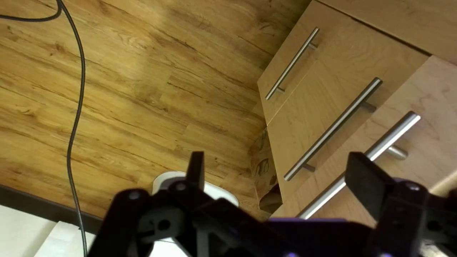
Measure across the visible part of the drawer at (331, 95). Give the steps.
Actual span ≈ 29.3 cm
Edge pixels: (273, 157), (388, 37)
Span in pixels = √((388 - 273)² + (157 - 37)²) = 166 px
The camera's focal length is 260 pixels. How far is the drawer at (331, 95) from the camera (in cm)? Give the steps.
Depth = focal length · actual span / span in pixels = 260 · 29.3 / 166 = 45.9 cm
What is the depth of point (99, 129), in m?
1.155
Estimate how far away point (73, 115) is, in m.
1.117
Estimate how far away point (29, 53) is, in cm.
98.1
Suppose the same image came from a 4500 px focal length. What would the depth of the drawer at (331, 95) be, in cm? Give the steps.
Depth = focal length · actual span / span in pixels = 4500 · 29.3 / 166 = 794.3 cm
